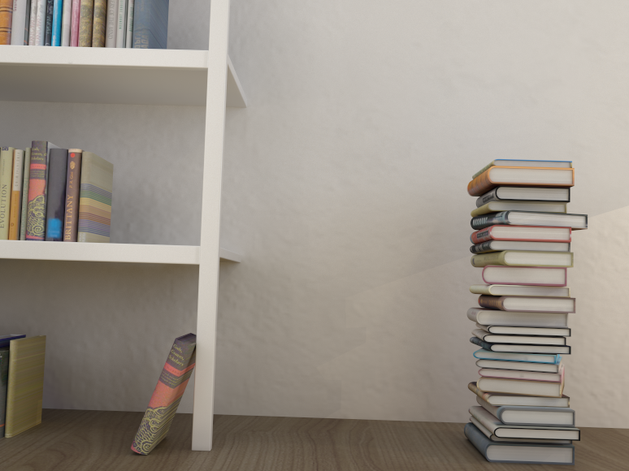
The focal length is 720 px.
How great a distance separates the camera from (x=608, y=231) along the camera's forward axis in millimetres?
2118

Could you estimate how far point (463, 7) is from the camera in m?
2.17

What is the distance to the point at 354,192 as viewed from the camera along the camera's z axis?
84.1 inches

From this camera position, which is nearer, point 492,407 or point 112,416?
point 492,407

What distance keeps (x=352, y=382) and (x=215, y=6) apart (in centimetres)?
110

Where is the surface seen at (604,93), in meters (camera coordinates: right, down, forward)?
(0.86, -0.42, 2.14)

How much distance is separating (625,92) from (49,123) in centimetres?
172

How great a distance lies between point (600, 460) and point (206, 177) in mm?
1125

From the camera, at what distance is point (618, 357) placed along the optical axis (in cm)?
209

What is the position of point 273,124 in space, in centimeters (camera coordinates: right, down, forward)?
(-12, -33, 215)

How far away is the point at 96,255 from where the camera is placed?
5.49ft

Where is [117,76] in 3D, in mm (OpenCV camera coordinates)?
(-511, -412, 1867)

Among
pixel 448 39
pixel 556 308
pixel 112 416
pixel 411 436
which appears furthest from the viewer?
pixel 448 39

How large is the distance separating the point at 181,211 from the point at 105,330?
413 millimetres

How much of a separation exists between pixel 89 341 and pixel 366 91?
110 centimetres

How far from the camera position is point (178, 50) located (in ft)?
5.59

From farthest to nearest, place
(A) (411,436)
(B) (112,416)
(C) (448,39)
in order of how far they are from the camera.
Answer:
(C) (448,39) > (B) (112,416) > (A) (411,436)

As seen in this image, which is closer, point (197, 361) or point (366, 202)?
point (197, 361)

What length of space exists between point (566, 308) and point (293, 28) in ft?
3.76

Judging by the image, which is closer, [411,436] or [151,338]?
[411,436]

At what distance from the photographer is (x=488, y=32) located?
216cm

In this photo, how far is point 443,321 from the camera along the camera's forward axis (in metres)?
2.11

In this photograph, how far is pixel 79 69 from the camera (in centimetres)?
181
